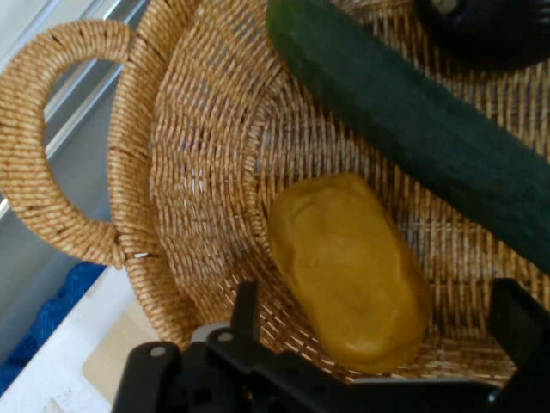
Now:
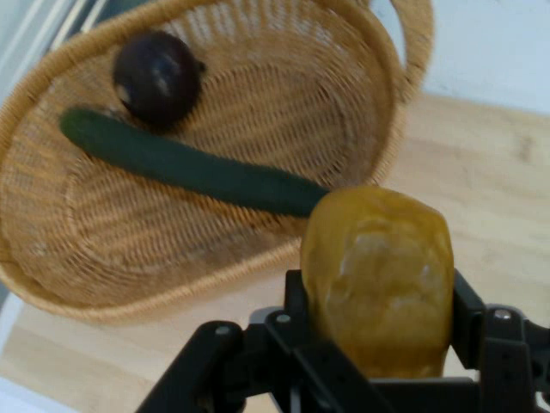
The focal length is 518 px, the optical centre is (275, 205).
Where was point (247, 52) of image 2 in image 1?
out of view
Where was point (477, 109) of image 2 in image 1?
out of view
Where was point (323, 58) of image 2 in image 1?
out of view
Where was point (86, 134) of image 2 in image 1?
[332, 47]
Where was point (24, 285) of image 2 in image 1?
[173, 313]
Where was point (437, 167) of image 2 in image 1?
out of view
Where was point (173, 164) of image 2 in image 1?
[506, 178]
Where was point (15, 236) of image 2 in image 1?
[166, 193]
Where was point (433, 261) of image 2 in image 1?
out of view
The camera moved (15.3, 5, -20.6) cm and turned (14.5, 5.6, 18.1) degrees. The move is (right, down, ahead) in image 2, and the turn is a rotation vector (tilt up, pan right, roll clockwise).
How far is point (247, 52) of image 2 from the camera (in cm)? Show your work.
Match in image 1: out of view, so can't triangulate
Estimated depth ≈ 49.1 cm
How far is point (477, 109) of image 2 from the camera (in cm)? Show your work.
Match in image 1: out of view, so can't triangulate
Estimated depth ≈ 43.9 cm
